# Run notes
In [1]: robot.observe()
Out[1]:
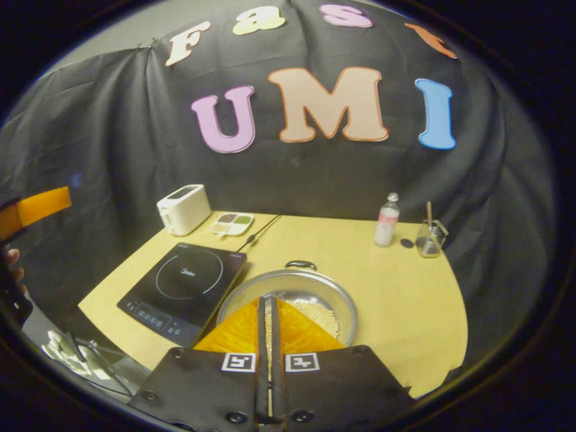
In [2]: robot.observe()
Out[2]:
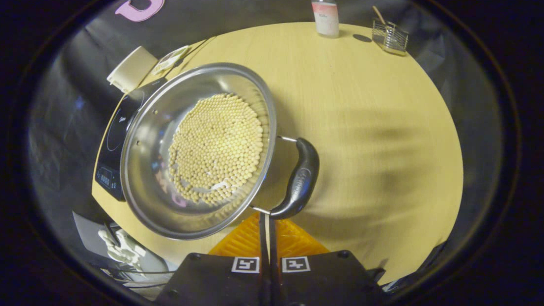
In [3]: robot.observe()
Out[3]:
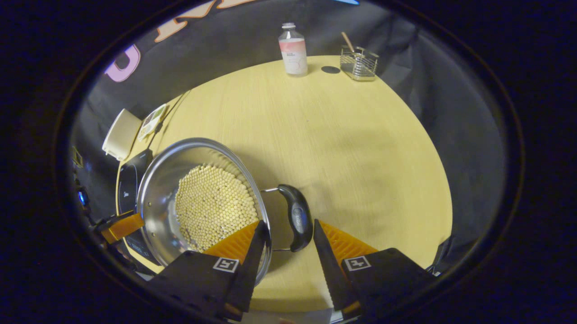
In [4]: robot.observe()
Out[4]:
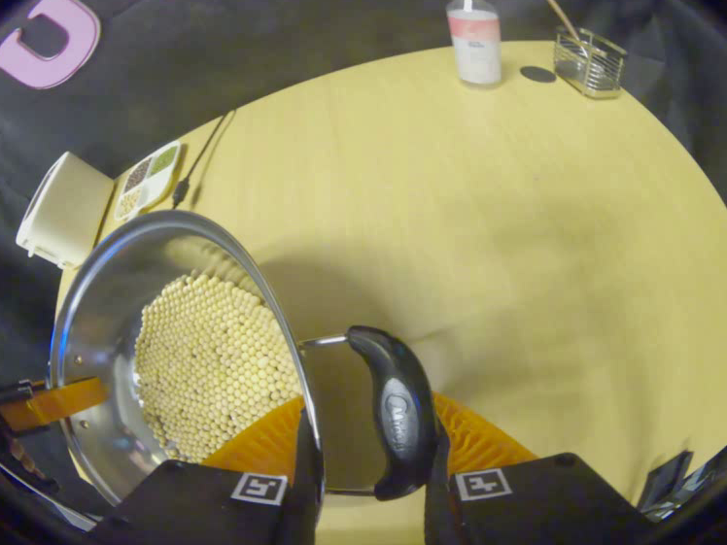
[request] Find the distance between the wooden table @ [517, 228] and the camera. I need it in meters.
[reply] 0.204
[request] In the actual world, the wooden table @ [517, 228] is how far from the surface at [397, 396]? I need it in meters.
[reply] 0.167
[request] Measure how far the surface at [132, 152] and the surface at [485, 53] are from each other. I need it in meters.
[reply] 0.614
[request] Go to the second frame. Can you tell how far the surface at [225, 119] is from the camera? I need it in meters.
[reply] 0.225
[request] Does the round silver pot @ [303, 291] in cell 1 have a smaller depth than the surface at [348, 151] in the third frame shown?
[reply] no
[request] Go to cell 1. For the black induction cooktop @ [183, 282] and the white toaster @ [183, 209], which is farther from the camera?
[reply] white toaster
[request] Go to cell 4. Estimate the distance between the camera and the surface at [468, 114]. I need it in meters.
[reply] 0.264
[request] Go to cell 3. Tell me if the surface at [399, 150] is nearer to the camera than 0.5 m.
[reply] yes
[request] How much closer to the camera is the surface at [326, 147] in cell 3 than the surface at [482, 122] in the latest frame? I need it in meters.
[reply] 0.044
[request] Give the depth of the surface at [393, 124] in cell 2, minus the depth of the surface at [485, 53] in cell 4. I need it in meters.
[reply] -0.054
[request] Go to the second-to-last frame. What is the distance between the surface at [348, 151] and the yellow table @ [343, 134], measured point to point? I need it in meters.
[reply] 0.035
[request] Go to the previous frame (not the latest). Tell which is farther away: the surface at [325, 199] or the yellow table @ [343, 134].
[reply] yellow table @ [343, 134]
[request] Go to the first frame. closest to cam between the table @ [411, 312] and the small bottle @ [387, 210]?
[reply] table
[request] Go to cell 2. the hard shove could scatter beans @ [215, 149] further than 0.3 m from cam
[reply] no
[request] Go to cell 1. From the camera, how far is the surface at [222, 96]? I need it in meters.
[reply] 0.575
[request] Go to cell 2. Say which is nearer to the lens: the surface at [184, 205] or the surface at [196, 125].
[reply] surface at [184, 205]
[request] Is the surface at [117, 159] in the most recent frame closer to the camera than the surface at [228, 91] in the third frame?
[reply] no
